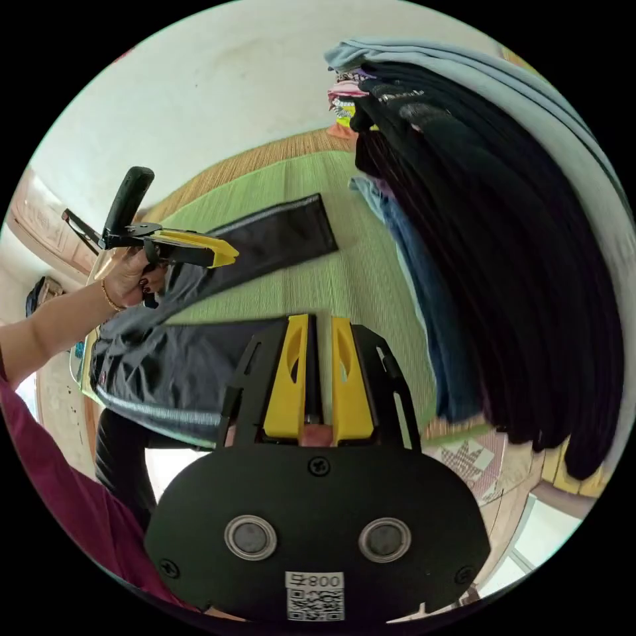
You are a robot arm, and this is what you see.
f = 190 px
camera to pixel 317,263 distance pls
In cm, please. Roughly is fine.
31
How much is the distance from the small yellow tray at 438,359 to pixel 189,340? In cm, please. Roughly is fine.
not in this picture
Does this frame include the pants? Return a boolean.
true
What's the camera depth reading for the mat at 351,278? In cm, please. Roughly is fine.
29
